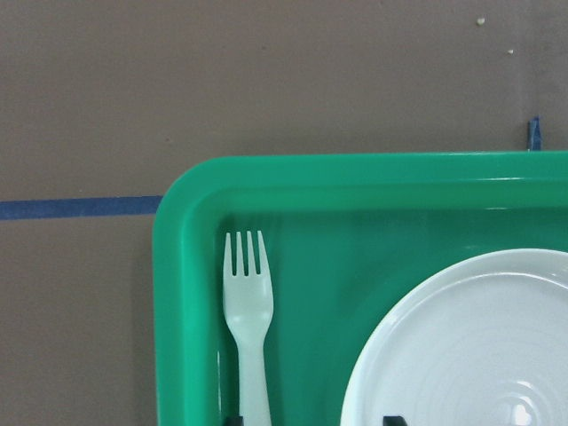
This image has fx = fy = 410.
Query: From the camera's point of view, is the surface at column 452, row 176 more than 10 inches away? Write 1 for yes and 0 for no.
Result: 0
Query: Measure the surface at column 256, row 90 to the surface at column 452, row 176, straight line. Report lengths in inches. Digits only.
Result: 4.3
Query: Estimate the camera's range to the surface at column 232, row 306. Report lengths in inches. Digits only.
Result: 8.2
